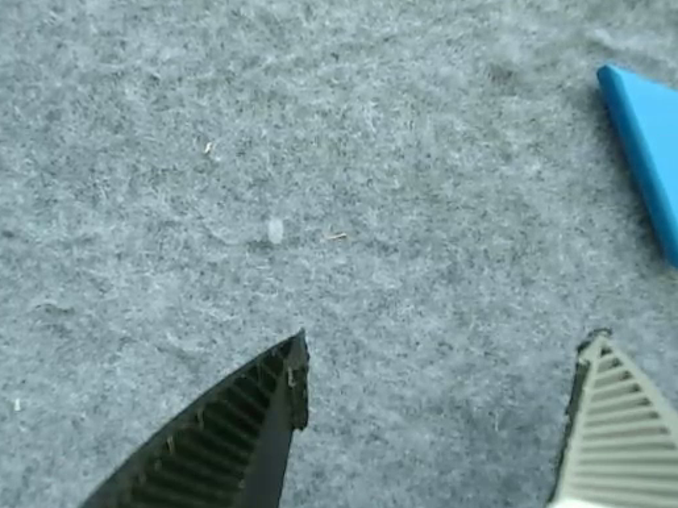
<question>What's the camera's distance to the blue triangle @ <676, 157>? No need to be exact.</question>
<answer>It's about 13 cm away.</answer>
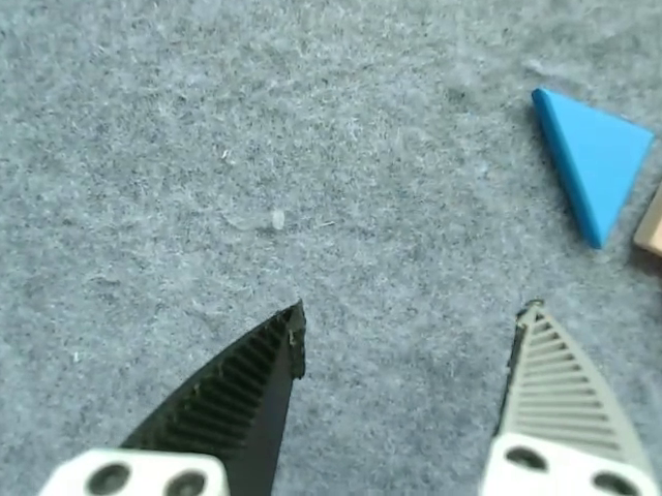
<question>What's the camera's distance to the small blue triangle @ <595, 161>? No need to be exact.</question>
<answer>It's about 13 cm away.</answer>
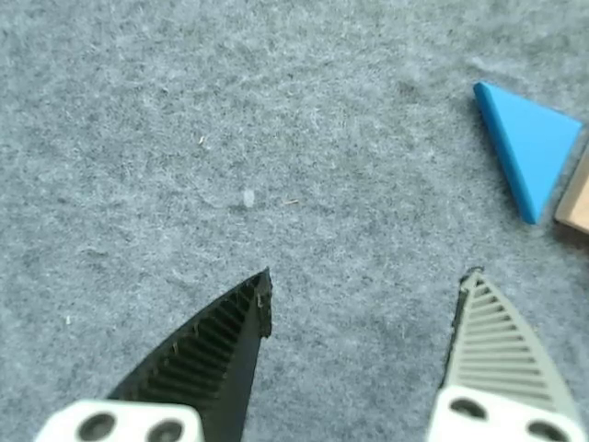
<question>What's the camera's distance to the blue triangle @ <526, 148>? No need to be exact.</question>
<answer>It's about 13 cm away.</answer>
